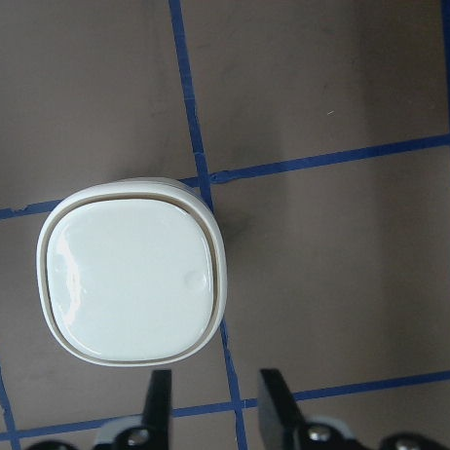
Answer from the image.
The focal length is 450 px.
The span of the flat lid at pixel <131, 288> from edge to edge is 13 centimetres.
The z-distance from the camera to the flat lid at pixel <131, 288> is 31 centimetres.
